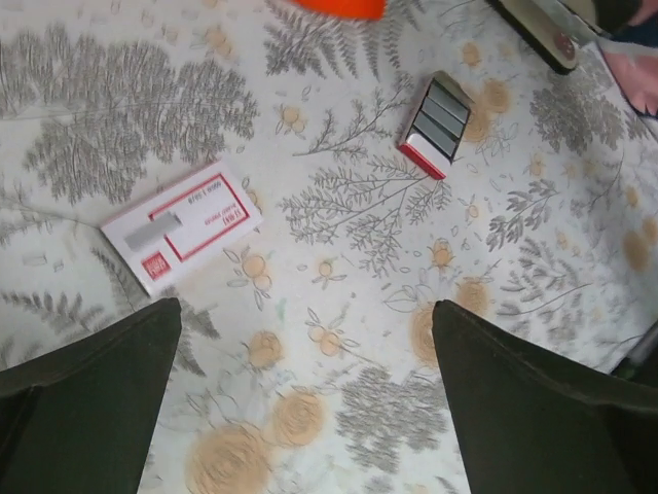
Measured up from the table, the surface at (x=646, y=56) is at 3.2 centimeters.
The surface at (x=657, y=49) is 4.1 centimeters above the table.
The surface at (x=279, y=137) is 0.0 centimeters above the table.
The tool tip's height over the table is 8.5 centimeters.
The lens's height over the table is 22.0 centimeters.
